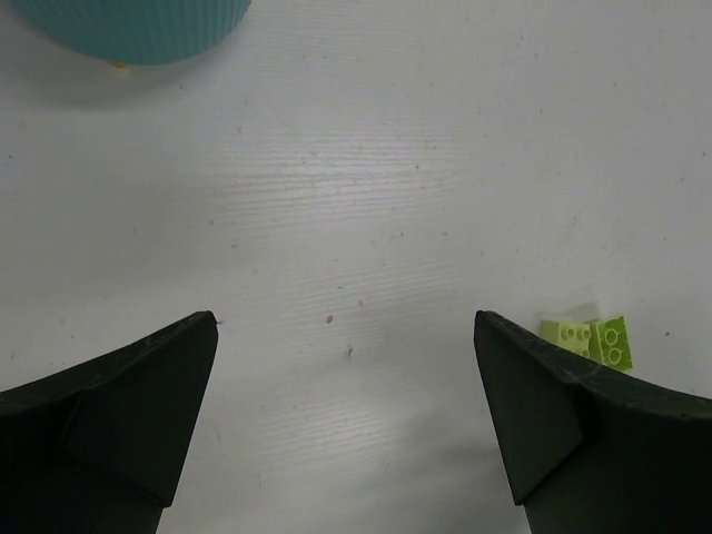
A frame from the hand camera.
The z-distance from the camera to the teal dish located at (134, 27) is 20 centimeters.
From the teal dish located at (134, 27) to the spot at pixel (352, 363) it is 22 centimeters.
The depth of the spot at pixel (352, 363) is 30 centimeters.
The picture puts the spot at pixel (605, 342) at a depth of 35 centimeters.
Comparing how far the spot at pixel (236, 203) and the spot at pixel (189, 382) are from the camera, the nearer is the spot at pixel (189, 382).
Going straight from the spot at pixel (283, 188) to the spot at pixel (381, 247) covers 8 centimeters.
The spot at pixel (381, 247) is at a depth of 31 centimeters.
